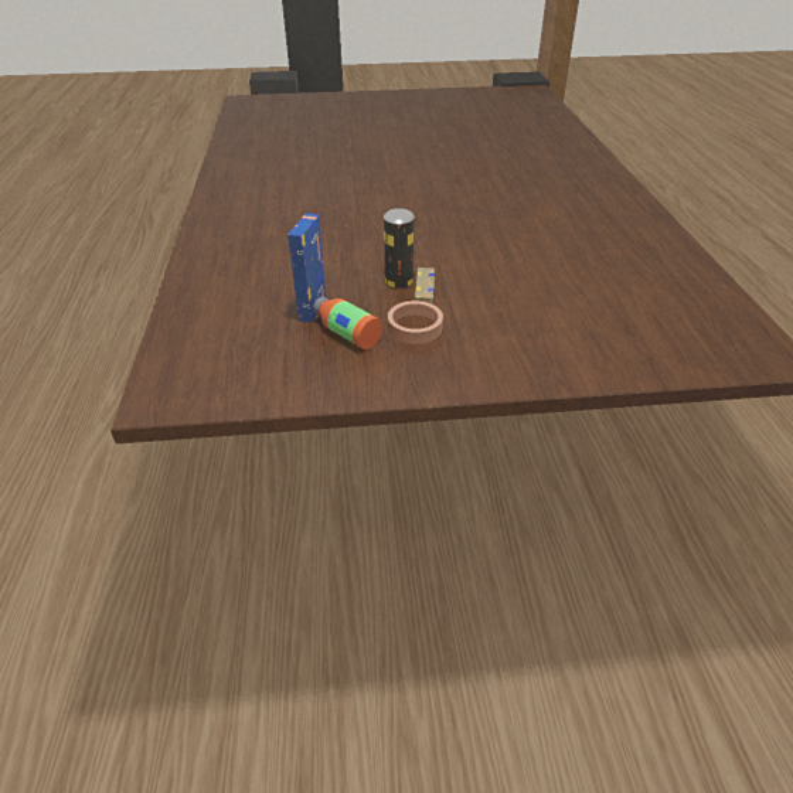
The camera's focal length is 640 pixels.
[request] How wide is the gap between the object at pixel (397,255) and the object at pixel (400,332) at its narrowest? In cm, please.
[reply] 7.7
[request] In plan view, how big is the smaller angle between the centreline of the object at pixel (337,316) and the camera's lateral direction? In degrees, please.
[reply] 44
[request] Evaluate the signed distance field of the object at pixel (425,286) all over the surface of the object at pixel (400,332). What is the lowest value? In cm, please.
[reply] 2.0
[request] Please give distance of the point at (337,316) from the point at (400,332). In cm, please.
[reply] 10.3
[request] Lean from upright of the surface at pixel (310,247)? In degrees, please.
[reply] 0
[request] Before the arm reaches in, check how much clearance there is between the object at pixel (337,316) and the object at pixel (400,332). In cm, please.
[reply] 1.9
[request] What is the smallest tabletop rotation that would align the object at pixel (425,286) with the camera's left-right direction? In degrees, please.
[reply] 86
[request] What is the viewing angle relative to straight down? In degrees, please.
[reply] 49
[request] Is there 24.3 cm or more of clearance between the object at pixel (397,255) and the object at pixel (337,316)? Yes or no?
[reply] No
